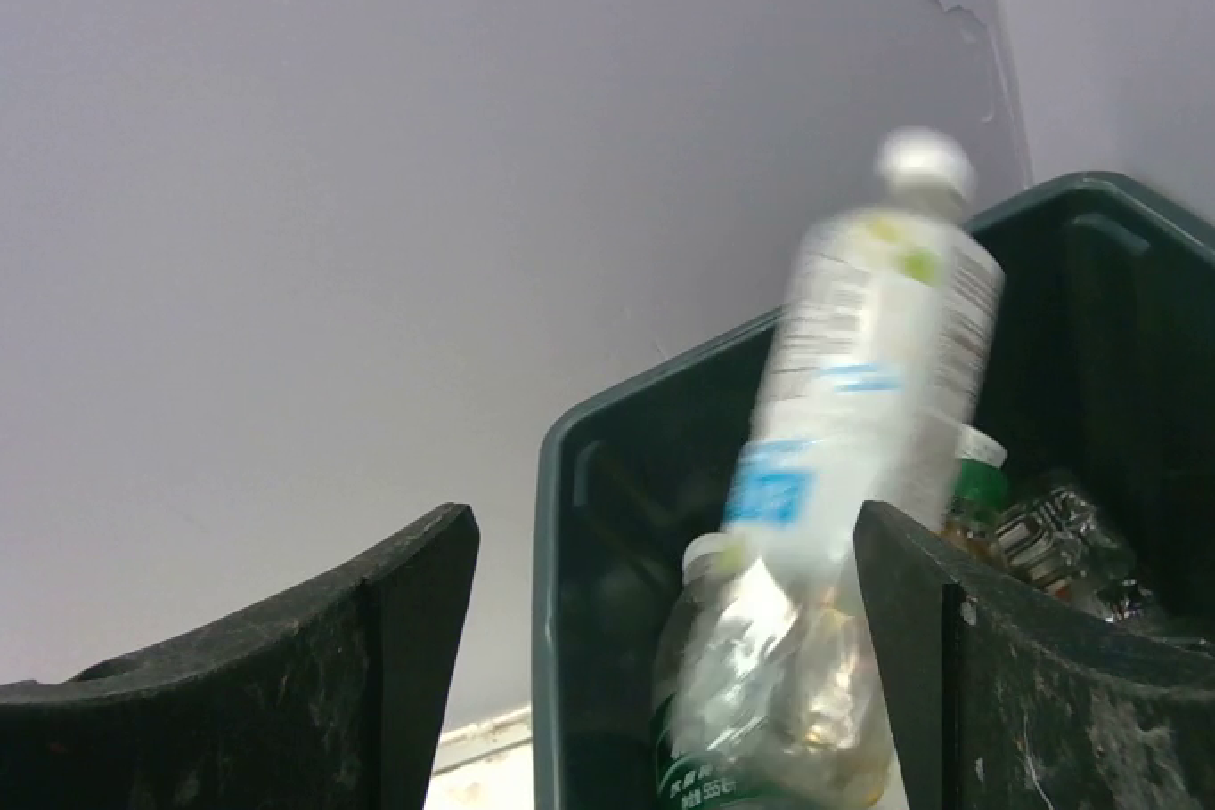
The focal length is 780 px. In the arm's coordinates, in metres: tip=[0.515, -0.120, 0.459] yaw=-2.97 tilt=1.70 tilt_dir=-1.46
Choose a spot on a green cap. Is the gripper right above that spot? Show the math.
Green cap: at (982, 486)
Where the gripper would land: (852, 777)
Error right in the image ≈ 0.066 m
Error up in the image ≈ 0.126 m
Image right, in the arm's axes = (cos(yaw), sin(yaw)) = (cos(-2.97), sin(-2.97)) = (-0.985, -0.171)
Image up, in the arm's axes = (-sin(yaw), cos(yaw)) = (0.171, -0.985)
Move = error right × image right + error up × image up = 0.066 × (-0.985, -0.171) + 0.126 × (0.171, -0.985) = (-0.043, -0.135) m
New position = tip + move = (0.515, -0.120) + (-0.043, -0.135) = (0.472, -0.255) m
Length of the move = √((-0.043)² + (-0.135)²) = 0.142 m
Lined up (within 0.02 m)? 0.142 ≥ 0.02, so no
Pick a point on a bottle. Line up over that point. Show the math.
Bottle: at (720, 809)
Where the gripper would land: (852, 777)
Error right in the image ≈ -0.042 m
Error up in the image ≈ -0.003 m
Image right, in the arm's axes = (cos(yaw), sin(yaw)) = (cos(-2.97), sin(-2.97)) = (-0.985, -0.171)
Image up, in the arm's axes = (-sin(yaw), cos(yaw)) = (0.171, -0.985)
Move = error right × image right + error up × image up = -0.042 × (-0.985, -0.171) + (-0.003) × (0.171, -0.985) = (0.041, 0.010) m
New position = tip + move = (0.515, -0.120) + (0.041, 0.010) = (0.556, -0.110) m
Length of the move = √(0.041² + 0.010²) = 0.042 m
Lined up to begin with (within 0.02 m)? 0.042 ≥ 0.02, so no
